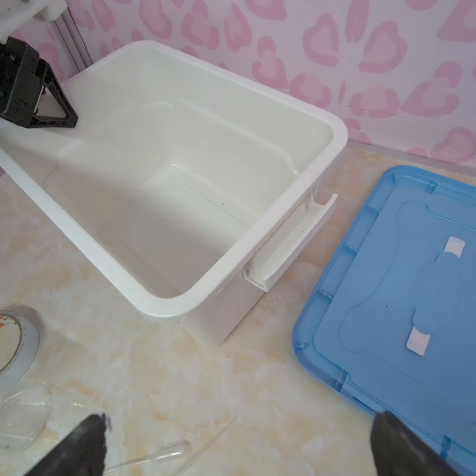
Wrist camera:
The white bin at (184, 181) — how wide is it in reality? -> ~0.231 meters
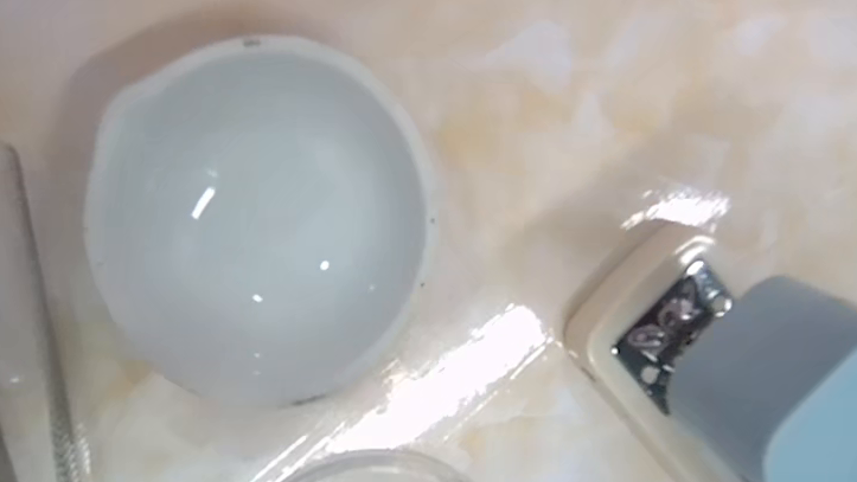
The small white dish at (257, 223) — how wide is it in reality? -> ~0.065 meters
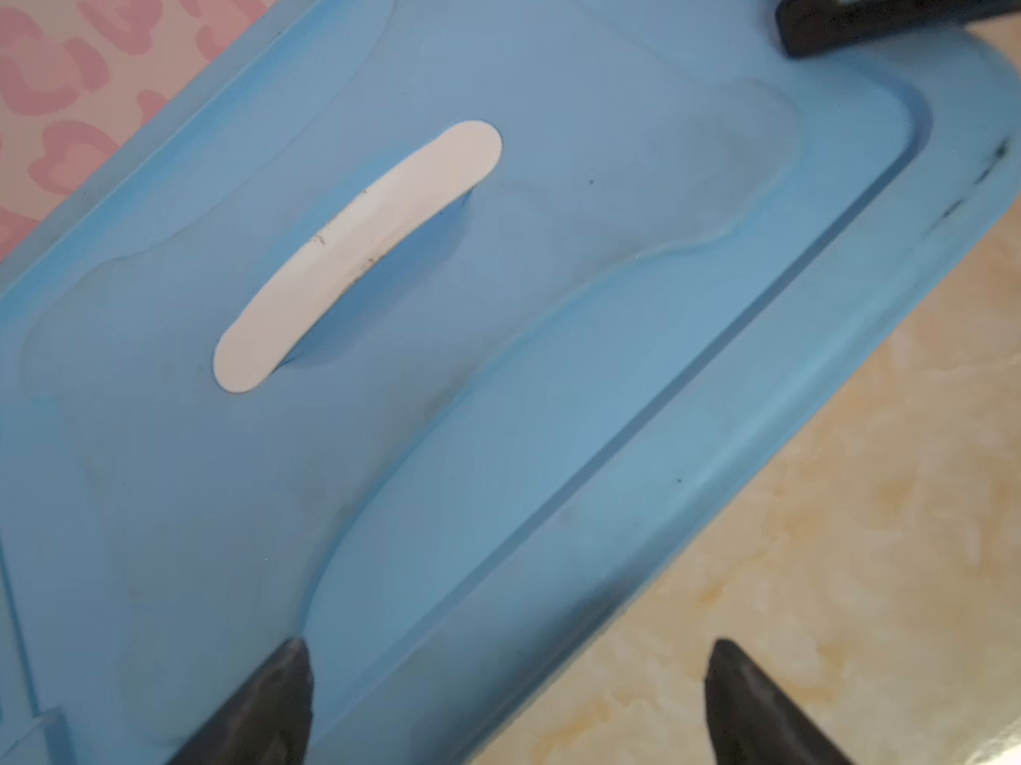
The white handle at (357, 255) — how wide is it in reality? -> ~0.021 meters
